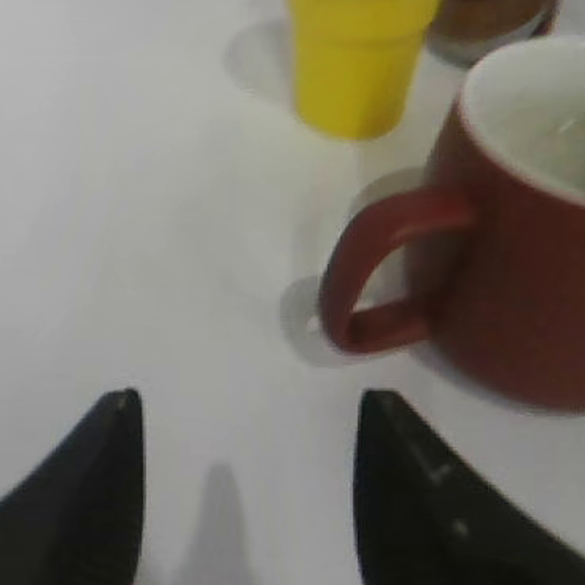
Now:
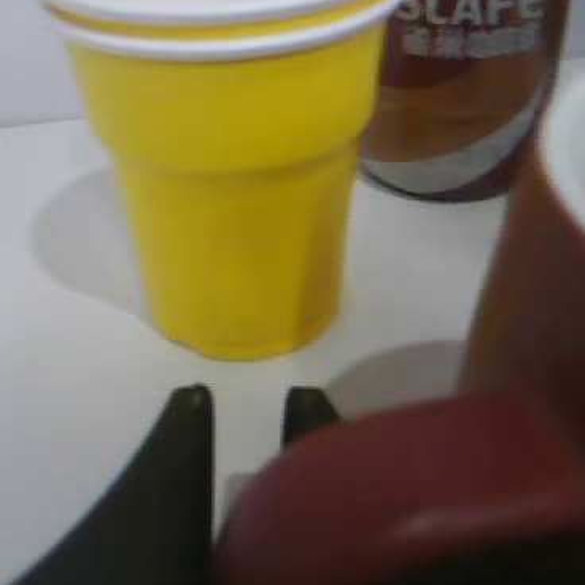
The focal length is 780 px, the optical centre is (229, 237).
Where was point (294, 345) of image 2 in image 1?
[367, 138]
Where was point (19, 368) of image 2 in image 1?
[223, 128]
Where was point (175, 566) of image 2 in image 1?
on the gripper
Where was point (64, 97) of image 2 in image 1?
out of view
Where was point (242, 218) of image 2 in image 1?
[353, 66]
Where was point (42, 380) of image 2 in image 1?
[234, 136]
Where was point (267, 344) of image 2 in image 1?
[353, 134]
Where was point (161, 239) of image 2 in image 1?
[309, 71]
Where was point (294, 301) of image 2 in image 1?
[372, 113]
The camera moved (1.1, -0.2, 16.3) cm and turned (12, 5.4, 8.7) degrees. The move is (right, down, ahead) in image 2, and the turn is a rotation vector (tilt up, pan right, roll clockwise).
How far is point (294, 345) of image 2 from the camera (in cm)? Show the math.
Match in image 1: (367, 138)
Lens distortion: small
Corrected for the turn = (367, 138) rotated by (-12, -5.4, -8.7) degrees = (288, 288)
Parallax in y = 288 - 345 = -57 px
Pixels from centre = 288 - 237 = 51 px
Depth = (focal length × move down - pixels from centre × move ahead) / parallax = (780 × (-0.2) - 51 × 16.3) / (-57) = (-156 - 831.3) / (-57) = -987.3 / (-57) = 17.3 cm
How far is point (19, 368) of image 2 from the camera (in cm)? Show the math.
Match in image 1: (223, 128)
Lens distortion: small
Corrected for the turn = (223, 128) rotated by (-12, -5.4, -8.7) degrees = (145, 299)
Parallax in x = 145 - 19 = 126 px
Pixels from centre = 145 - 229 = -84 px
Depth = (focal length × move right - pixels from centre × move ahead) / parallax = (780 × 1.1 - (-84) × 16.3) / 126 = (858 - (-1369.2)) / 126 = 2227.2 / 126 = 17.7 cm
